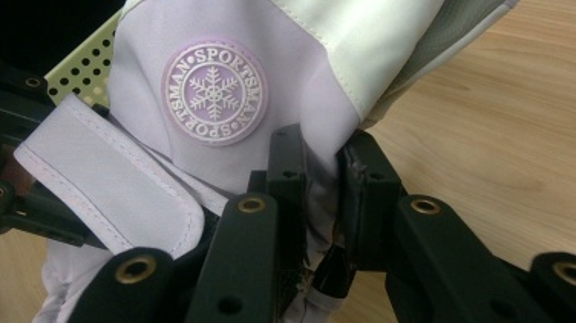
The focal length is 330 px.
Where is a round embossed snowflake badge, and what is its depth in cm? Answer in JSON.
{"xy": [215, 84], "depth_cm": 9.3}
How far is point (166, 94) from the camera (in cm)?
9.4
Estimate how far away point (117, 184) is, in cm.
9.4
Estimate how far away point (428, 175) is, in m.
0.25
